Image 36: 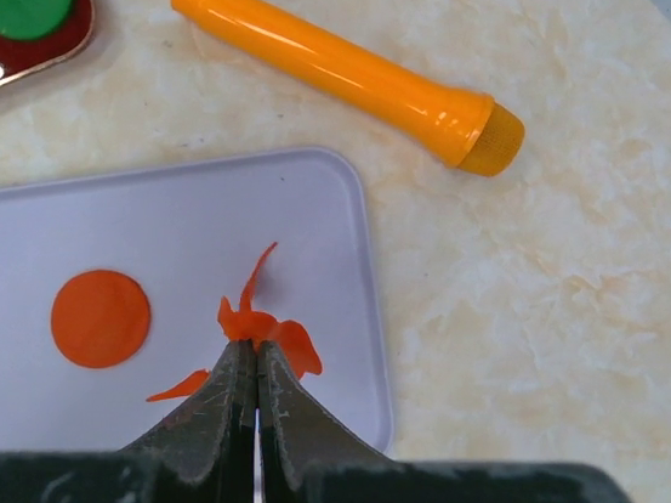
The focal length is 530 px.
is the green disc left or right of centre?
left
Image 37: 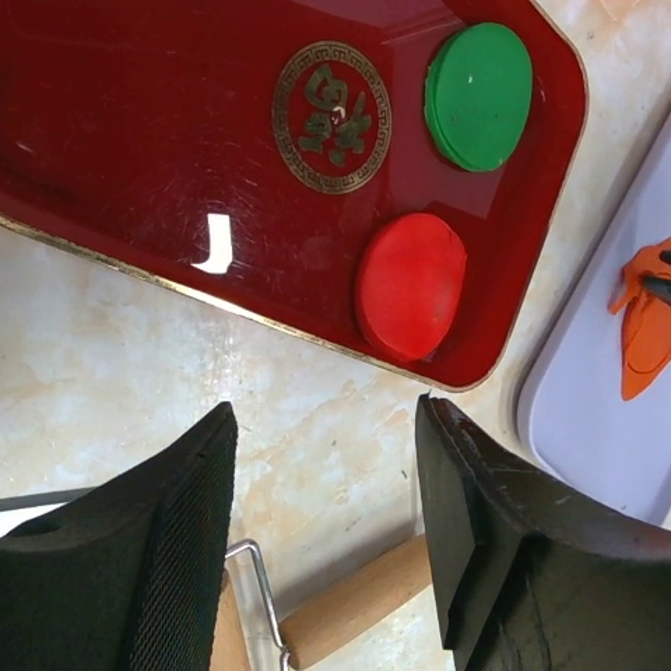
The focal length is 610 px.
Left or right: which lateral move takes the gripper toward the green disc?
right
